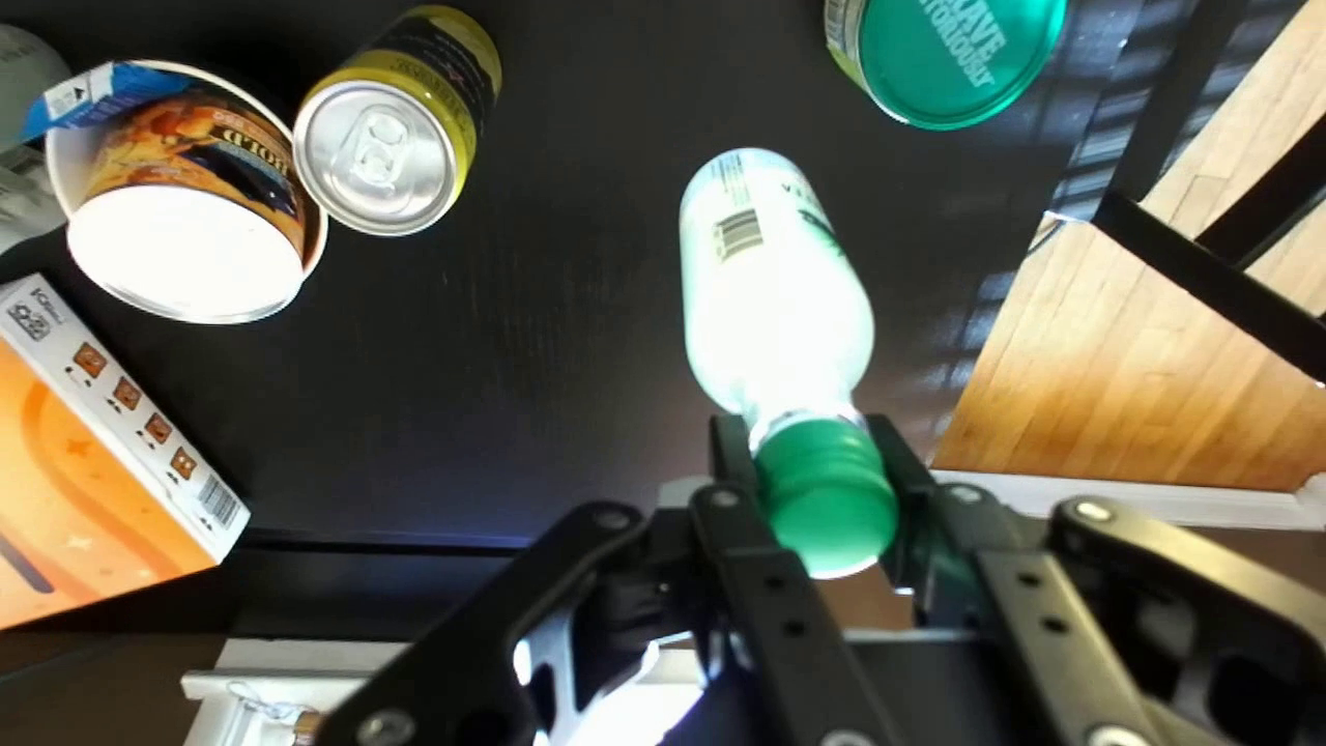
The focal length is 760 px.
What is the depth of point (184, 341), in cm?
46.4
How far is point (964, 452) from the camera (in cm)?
171.0
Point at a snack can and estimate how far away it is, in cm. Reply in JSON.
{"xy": [394, 112], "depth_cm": 26.1}
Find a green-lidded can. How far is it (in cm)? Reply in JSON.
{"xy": [946, 58], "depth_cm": 33.0}
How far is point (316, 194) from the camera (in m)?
0.27
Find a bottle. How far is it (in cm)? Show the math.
Pixel: (780, 322)
Endpoints: (714, 400), (873, 321)
Apparent size = √((873 − 714)² + (400 − 321)²) = 178 px
Real size ≈ 4.4 cm
Depth = focal length × real size ÷ apparent size = 760 × 4.4 ÷ 178 = 18.8 cm
